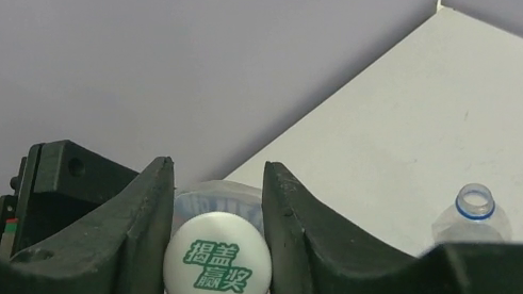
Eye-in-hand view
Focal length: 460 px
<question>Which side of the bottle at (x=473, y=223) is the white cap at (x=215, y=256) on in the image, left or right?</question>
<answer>left</answer>
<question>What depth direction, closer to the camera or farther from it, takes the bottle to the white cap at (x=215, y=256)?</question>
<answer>closer</answer>
